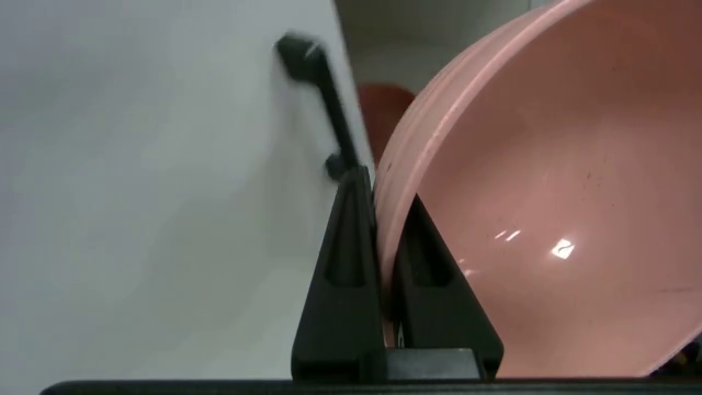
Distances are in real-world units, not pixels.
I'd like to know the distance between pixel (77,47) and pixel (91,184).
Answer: 4.4 cm
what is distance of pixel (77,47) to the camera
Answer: 10.7 cm
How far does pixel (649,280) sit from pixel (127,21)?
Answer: 22.0 cm
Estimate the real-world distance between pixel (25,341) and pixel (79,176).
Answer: 6.3 cm
